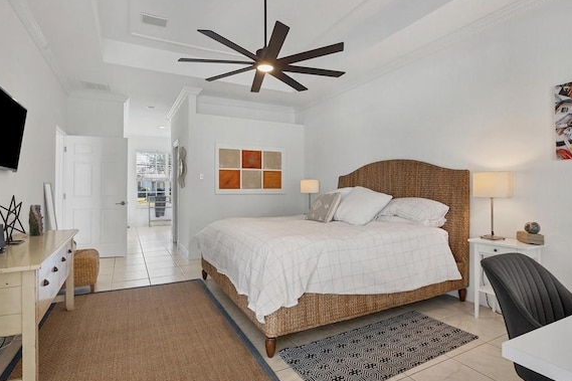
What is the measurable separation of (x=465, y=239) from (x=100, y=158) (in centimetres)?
536

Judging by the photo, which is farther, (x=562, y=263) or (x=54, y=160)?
(x=54, y=160)

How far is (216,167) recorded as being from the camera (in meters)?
5.28

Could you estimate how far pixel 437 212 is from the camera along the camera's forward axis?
326cm

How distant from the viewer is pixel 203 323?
106 inches

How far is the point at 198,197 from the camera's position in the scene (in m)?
5.15

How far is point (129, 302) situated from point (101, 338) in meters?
0.79

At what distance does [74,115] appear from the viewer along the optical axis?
207 inches

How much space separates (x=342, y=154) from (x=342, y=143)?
175 millimetres

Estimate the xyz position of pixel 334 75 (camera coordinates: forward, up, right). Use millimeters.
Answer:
(2927, 1057, 444)

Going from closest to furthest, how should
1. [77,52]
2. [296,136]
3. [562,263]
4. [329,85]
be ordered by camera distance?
[562,263], [77,52], [329,85], [296,136]

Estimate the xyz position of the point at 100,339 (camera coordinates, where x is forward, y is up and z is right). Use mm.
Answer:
(2390, -1130, -1413)

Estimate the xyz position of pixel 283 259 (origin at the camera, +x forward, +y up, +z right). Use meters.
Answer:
(2.19, -0.48, -0.01)

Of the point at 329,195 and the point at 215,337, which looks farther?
the point at 329,195

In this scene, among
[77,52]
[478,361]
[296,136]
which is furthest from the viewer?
[296,136]

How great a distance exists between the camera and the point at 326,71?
2894 mm

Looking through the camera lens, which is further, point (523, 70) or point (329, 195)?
point (329, 195)

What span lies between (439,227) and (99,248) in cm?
503

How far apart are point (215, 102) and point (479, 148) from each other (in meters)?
4.13

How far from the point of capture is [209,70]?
4569 millimetres

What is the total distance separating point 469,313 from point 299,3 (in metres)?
3.37

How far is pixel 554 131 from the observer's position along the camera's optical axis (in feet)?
8.50

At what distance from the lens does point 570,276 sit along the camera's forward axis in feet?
8.24
